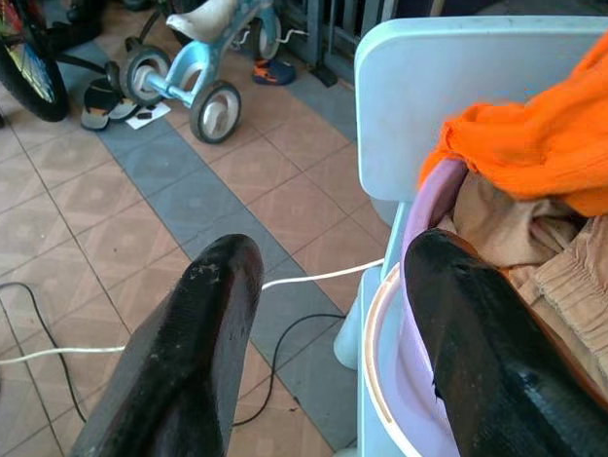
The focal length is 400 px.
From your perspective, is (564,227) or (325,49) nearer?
(564,227)

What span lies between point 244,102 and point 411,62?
1.005m

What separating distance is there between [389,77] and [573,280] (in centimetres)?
21.4

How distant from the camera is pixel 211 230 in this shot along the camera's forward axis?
1.010 m

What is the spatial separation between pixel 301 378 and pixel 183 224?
0.489 metres

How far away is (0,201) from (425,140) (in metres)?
1.152

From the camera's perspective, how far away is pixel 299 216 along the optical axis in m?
1.032

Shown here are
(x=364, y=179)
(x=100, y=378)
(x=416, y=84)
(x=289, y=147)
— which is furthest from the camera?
(x=289, y=147)

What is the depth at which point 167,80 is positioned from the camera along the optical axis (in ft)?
3.777

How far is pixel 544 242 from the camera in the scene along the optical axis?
0.275 metres

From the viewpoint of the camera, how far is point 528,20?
0.323m

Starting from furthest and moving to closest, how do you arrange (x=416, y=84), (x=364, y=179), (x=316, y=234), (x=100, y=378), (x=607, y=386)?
(x=316, y=234), (x=100, y=378), (x=364, y=179), (x=416, y=84), (x=607, y=386)

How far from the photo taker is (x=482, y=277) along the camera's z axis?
0.231 feet

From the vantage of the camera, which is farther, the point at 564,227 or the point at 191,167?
the point at 191,167

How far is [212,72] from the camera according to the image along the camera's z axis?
1.132 metres

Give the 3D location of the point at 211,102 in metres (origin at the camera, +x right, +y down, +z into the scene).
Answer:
(-0.252, -0.341, 1.061)

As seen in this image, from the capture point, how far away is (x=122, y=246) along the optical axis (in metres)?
0.989

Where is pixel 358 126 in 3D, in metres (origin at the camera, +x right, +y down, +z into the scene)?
(0.053, -0.100, 0.380)

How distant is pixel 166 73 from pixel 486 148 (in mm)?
1165

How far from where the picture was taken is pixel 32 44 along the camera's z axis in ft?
3.510

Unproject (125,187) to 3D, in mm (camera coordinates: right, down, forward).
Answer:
(-494, -113, 1078)

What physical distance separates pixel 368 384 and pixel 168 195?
899 millimetres

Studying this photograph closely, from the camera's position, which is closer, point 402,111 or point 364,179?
point 402,111
